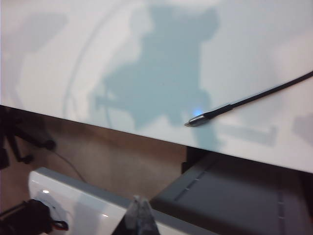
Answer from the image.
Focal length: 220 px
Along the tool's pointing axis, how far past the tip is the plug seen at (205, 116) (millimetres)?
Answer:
125
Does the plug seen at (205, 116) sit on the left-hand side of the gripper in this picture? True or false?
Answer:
False.
